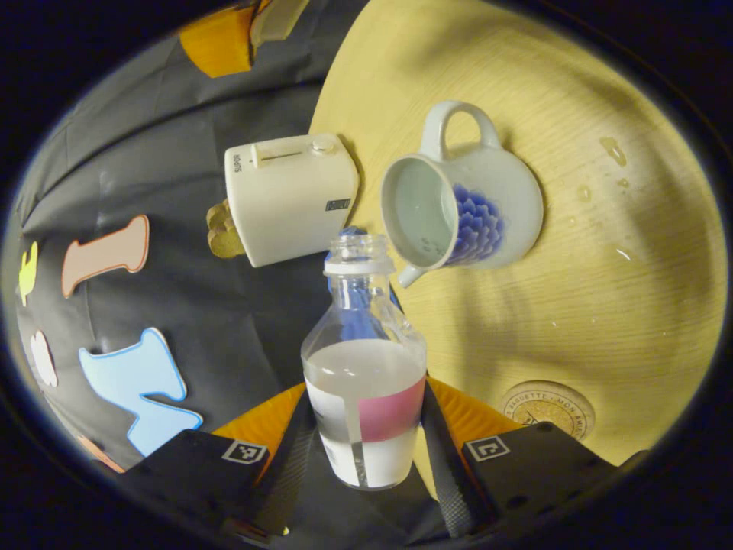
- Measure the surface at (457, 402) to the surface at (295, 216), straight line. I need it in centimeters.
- 27.9cm
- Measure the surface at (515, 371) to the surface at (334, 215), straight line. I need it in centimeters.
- 29.9cm
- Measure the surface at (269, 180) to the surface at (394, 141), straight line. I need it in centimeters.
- 14.6cm
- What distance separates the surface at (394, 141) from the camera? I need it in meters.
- 0.230m
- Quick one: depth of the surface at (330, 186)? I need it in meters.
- 0.274m
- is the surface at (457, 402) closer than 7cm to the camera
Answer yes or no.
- No
